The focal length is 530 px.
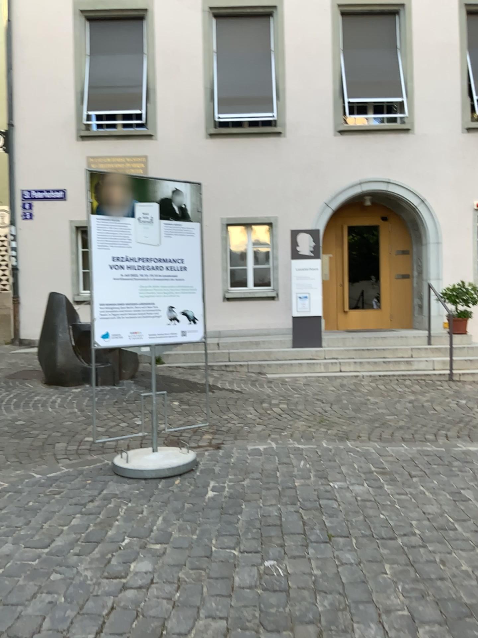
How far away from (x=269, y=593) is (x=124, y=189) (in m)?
2.92

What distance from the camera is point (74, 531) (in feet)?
9.48

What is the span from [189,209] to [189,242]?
0.84 ft

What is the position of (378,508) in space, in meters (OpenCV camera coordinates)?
(0.86, 1.20, 3.26)

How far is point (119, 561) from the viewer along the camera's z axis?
8.41 ft

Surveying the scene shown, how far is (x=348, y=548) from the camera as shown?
2.71 m

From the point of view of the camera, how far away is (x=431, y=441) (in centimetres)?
490

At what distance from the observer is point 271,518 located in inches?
121

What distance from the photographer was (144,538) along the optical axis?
2.81 metres

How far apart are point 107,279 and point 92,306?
0.23 meters

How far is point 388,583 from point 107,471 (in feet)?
7.27

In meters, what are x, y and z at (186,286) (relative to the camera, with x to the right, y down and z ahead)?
(-0.41, -0.20, 4.25)

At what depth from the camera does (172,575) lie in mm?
2428

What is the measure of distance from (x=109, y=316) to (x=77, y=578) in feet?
6.37

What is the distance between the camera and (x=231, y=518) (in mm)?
3090

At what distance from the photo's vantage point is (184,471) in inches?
156

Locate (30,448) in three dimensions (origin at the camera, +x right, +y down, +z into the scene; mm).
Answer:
(-1734, 1137, 4434)
